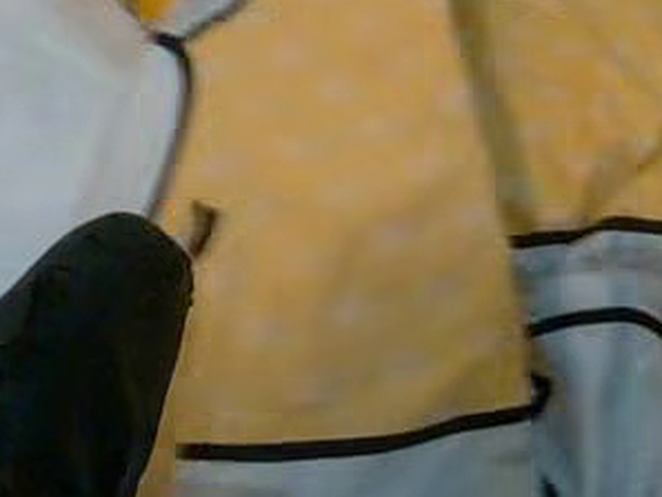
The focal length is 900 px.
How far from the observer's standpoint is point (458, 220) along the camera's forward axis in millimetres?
305

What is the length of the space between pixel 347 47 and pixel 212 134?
0.06 meters

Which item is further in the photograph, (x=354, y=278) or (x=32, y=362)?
(x=354, y=278)

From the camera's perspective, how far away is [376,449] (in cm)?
30.5

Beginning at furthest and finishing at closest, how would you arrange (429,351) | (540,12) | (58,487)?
1. (540,12)
2. (429,351)
3. (58,487)

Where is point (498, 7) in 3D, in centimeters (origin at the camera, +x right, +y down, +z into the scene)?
(8.2, -11.7, 42.5)

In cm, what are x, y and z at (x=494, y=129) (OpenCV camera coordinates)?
(7.0, -5.1, 37.5)

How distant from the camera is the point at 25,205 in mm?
398

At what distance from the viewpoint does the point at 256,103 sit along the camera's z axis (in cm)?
33.4

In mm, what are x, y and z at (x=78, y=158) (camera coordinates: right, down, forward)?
(-110, -40, 408)

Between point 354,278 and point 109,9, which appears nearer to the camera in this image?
point 354,278

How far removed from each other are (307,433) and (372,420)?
0.071 ft

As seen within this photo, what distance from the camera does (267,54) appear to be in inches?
13.49

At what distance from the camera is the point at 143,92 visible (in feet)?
1.18

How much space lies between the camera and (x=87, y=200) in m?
0.37

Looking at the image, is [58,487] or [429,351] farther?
[429,351]

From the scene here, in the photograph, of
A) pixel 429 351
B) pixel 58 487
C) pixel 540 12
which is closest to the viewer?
pixel 58 487

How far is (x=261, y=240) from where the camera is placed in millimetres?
312

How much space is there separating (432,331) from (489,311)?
2.1 cm

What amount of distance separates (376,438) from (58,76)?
0.26 m

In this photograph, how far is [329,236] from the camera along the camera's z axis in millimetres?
308

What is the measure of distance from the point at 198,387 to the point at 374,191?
3.48 inches

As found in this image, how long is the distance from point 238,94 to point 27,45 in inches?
7.62
